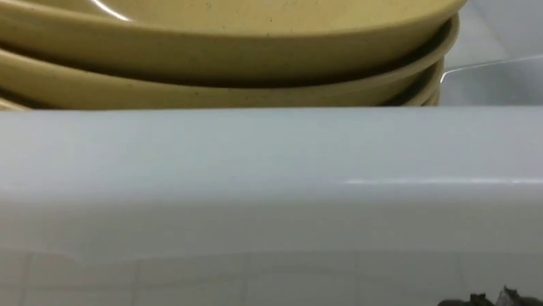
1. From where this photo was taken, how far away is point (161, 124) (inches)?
4.9
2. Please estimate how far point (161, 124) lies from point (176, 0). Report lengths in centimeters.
22.7
